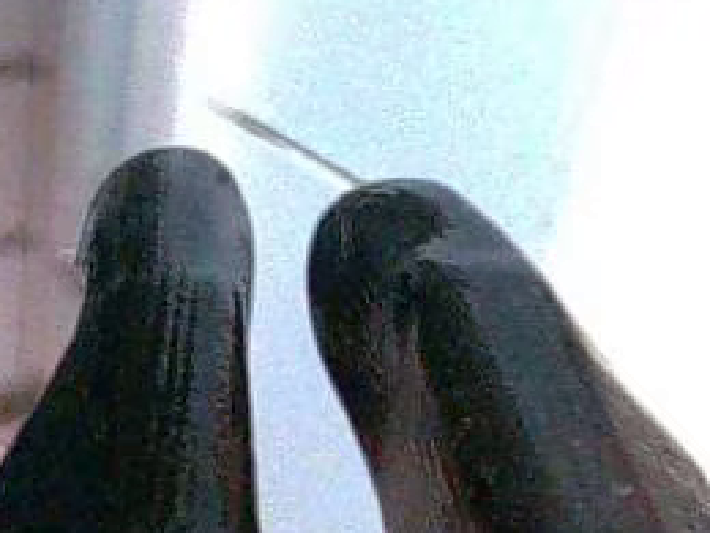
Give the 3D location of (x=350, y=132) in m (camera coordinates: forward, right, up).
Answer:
(0.315, -0.002, 0.038)

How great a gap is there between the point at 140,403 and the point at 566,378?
0.03 metres

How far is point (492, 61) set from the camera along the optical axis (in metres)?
0.28

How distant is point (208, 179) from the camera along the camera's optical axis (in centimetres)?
9.6

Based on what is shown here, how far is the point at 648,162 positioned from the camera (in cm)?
26.6

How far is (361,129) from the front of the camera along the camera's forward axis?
31.2 centimetres

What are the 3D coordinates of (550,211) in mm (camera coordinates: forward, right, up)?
(276, 46, 14)

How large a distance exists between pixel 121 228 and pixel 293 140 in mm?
250

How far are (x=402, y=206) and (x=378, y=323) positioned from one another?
0.01 m

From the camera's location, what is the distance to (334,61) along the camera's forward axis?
31.2 cm

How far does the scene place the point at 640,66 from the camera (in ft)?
0.82

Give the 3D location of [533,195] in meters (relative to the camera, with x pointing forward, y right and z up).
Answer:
(0.278, 0.042, 0.018)

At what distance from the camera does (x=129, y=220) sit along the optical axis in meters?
0.09

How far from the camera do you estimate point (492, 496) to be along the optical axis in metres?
0.07

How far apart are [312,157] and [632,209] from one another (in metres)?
0.10

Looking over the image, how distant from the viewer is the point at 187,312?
2.92 inches
